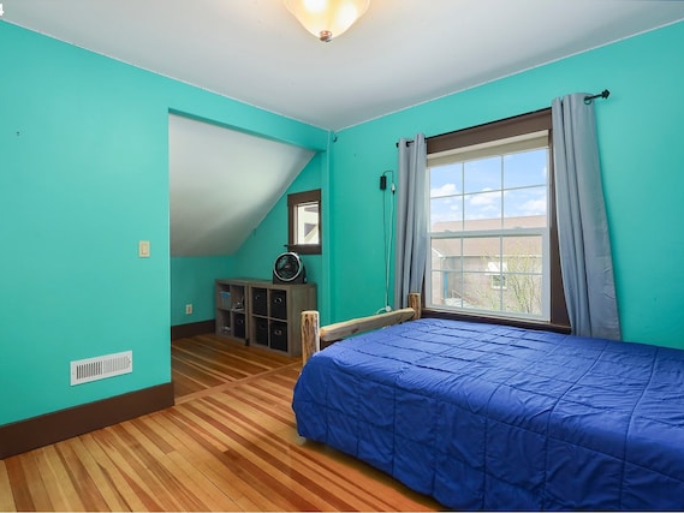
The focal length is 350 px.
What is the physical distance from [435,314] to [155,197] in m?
2.40

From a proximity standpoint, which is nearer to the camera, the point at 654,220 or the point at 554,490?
the point at 554,490

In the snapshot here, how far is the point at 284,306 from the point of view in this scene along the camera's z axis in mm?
3756

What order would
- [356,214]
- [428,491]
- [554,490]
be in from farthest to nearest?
1. [356,214]
2. [428,491]
3. [554,490]

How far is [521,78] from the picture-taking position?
2615mm

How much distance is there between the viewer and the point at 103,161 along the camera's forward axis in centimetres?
229

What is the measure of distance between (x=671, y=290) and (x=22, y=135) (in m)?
3.86

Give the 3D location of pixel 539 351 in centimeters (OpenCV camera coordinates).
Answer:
(109, 53, 199)

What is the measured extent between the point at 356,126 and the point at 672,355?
2.99 meters

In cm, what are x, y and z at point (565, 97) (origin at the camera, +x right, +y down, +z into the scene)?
(145, -103, 234)

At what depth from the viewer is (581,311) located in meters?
2.31

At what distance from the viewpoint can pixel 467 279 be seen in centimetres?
299

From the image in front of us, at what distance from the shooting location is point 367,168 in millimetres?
3524

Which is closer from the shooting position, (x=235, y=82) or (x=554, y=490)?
(x=554, y=490)

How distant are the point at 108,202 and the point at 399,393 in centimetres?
216

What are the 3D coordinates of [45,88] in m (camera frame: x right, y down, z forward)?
(-1.76, -1.00, 2.06)

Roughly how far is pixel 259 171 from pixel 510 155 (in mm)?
2408

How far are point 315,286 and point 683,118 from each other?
3.12 metres

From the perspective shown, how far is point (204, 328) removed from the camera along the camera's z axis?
4.66 m

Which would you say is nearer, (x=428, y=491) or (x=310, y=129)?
(x=428, y=491)

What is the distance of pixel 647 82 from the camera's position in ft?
7.10

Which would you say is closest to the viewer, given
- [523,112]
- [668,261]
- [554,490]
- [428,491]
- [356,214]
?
[554,490]

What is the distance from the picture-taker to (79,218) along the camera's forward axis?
219 centimetres
